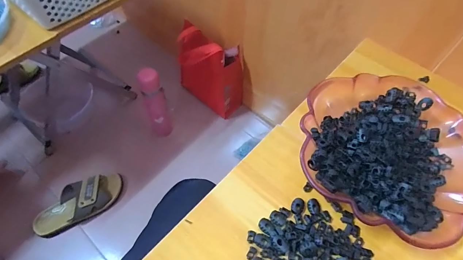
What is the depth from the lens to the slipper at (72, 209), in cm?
84.6
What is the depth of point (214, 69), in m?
0.893
